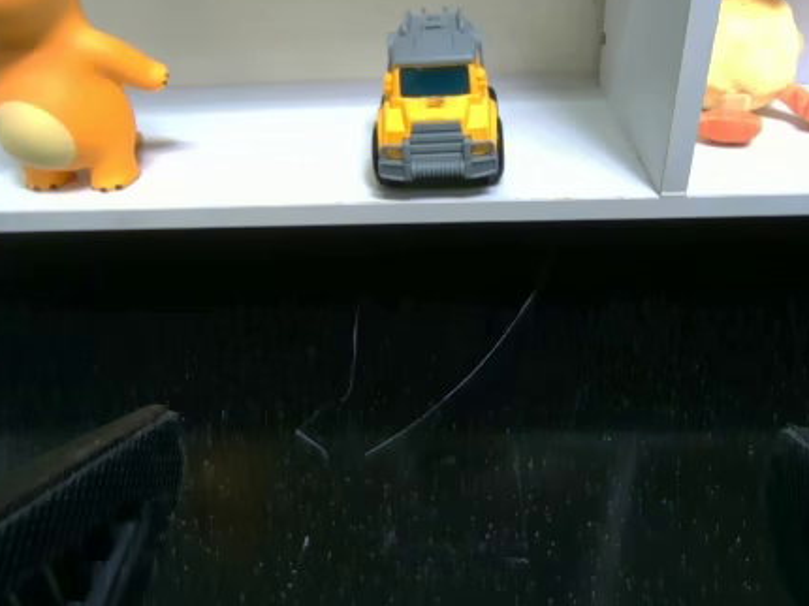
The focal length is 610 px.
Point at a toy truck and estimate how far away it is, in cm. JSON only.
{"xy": [437, 138], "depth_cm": 27.6}
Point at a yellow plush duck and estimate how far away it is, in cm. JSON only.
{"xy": [759, 38], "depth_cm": 32.7}
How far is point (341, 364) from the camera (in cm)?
33.9
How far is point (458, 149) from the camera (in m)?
0.278
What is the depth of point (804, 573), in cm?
8.6
